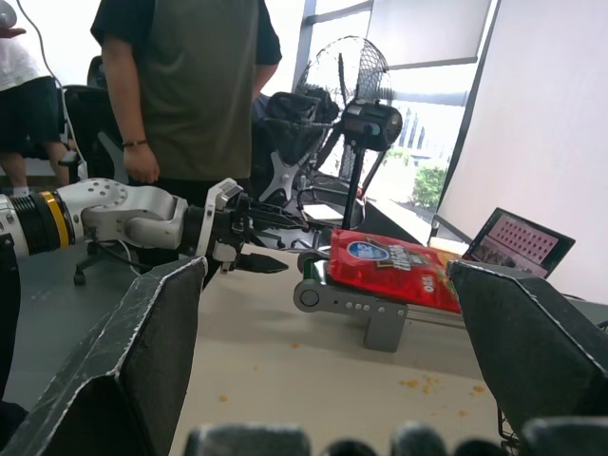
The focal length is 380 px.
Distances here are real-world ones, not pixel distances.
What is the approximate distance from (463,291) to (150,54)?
3.450ft

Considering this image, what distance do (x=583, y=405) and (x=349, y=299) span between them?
1.253 ft

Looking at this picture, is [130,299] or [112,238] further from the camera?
[112,238]

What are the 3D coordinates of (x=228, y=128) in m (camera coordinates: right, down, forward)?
(-0.197, -0.279, 1.061)

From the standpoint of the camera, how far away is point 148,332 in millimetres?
65

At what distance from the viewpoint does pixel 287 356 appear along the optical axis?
1.387ft

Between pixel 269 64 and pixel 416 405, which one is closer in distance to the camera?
pixel 416 405

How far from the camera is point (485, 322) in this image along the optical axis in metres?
0.087

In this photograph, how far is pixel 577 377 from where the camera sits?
61mm

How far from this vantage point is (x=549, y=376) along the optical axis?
67 mm

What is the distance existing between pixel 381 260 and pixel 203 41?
806 mm

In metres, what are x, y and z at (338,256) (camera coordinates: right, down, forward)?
(0.049, 0.036, 0.453)

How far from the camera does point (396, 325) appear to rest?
0.446 m

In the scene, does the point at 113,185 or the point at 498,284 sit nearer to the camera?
the point at 498,284

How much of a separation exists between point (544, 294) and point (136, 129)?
1020 mm

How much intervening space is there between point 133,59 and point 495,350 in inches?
41.88

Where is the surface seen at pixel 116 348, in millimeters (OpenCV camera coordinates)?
(-29, 19, 60)

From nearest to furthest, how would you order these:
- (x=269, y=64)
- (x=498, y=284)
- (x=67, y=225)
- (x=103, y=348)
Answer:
(x=103, y=348)
(x=498, y=284)
(x=67, y=225)
(x=269, y=64)

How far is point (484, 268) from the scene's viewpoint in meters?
0.090

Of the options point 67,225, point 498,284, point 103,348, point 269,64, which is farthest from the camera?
point 269,64

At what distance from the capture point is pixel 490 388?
84 millimetres

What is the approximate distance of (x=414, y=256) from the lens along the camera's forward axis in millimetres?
490
